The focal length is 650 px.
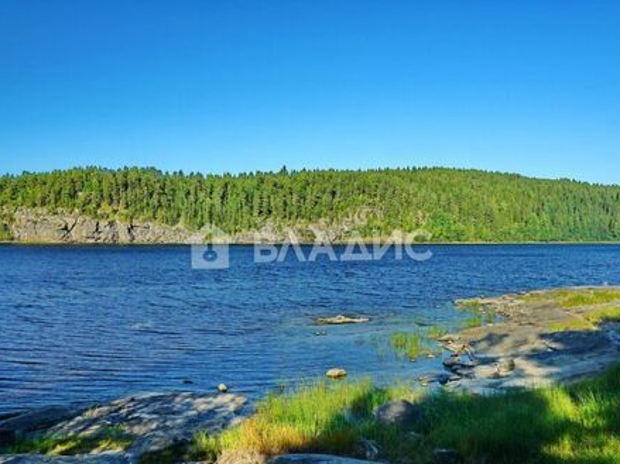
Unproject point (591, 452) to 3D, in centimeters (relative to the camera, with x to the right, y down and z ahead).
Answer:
(476, 374, 1105)

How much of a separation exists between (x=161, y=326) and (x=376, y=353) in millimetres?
16927

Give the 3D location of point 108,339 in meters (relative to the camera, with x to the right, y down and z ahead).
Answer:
(-11.83, 6.29, 37.74)

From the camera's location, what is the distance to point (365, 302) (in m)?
58.5

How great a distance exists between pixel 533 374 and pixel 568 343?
5638 millimetres

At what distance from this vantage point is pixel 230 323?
4464cm

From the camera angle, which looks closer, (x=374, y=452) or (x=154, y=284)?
(x=374, y=452)

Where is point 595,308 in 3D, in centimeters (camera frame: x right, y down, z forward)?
(1771, 475, 4048)

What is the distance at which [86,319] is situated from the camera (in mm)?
46646

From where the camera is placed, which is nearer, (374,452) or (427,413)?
(374,452)

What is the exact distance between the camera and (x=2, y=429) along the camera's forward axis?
18.4 metres

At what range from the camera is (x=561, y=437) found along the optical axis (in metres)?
12.0

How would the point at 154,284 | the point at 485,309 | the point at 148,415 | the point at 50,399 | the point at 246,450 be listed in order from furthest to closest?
1. the point at 154,284
2. the point at 485,309
3. the point at 50,399
4. the point at 148,415
5. the point at 246,450

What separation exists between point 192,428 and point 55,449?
3.53m

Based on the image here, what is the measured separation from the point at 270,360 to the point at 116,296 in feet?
117

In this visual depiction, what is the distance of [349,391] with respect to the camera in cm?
2016

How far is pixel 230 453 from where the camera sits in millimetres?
12322

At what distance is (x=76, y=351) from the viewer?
3355cm

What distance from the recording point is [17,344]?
3552cm

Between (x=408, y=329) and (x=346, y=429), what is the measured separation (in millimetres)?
27848

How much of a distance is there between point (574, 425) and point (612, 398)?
2.31 metres

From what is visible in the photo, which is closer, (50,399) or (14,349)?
(50,399)

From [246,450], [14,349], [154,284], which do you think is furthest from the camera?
[154,284]
